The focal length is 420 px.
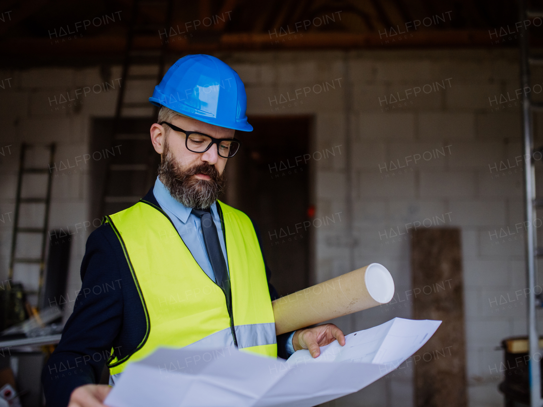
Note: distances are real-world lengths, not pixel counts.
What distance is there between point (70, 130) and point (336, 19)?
8.78ft

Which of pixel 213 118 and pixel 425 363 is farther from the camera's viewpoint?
pixel 425 363

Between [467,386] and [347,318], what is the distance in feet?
3.70

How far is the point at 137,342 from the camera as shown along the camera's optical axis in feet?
3.17

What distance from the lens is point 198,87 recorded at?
1141mm

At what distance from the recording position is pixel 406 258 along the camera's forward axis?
12.0ft

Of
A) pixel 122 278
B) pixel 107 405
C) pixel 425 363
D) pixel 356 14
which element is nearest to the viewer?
pixel 107 405

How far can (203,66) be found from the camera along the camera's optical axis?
3.81ft

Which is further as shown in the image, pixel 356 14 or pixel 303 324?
pixel 356 14

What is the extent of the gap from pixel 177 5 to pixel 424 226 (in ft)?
10.4

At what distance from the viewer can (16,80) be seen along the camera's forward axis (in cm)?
380

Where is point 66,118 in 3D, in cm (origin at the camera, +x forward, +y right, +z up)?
(379, -185, 77)

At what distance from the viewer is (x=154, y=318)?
0.97 meters

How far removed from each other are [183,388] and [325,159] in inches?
126

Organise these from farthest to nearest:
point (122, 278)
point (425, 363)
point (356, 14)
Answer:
point (356, 14)
point (425, 363)
point (122, 278)

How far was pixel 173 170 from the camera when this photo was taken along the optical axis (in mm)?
1149

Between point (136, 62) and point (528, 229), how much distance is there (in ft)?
10.8

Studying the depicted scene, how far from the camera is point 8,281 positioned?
3.65 metres

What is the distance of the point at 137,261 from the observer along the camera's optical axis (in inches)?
39.3

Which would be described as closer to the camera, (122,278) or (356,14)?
(122,278)

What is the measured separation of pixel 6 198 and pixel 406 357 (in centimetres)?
395

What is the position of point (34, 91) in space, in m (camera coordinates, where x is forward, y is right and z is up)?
(3.81, -2.16, 1.02)

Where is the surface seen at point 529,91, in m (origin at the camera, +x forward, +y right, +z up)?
(1.90, 1.15, 0.50)
